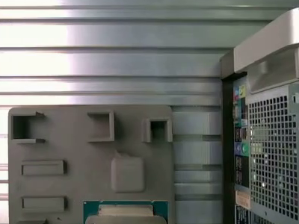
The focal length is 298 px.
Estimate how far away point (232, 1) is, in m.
0.403
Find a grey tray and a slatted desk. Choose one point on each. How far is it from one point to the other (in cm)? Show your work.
Grey tray: at (56, 166), depth ~ 37.9 cm
Slatted desk: at (94, 39), depth ~ 40.3 cm
Offset across the image ~ 17.7 cm
Depth offset = 40.3 - 37.9 = 2.4 cm
Total distance = sqrt(offset across the image**2 + depth offset**2) = sqrt(17.7**2 + 2.4**2) = 17.9 cm
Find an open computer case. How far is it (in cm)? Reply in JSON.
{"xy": [289, 166], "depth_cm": 26.2}
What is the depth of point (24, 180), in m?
0.387
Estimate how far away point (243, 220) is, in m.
0.375
